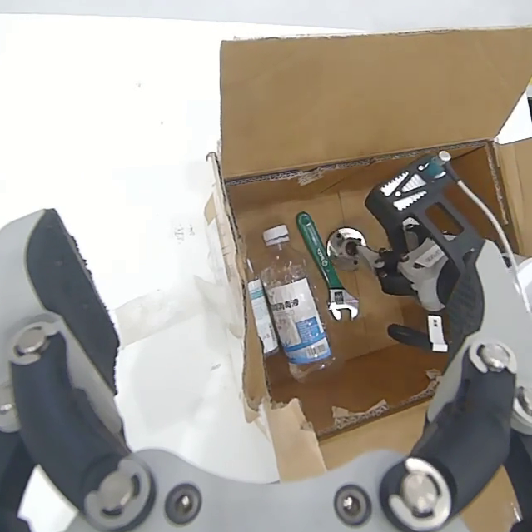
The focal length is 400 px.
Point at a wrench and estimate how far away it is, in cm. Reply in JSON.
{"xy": [342, 303], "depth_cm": 52.0}
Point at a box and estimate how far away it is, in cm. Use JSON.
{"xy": [320, 117], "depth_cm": 32.9}
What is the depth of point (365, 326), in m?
0.529
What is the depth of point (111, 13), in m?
1.102
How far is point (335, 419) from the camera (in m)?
0.346
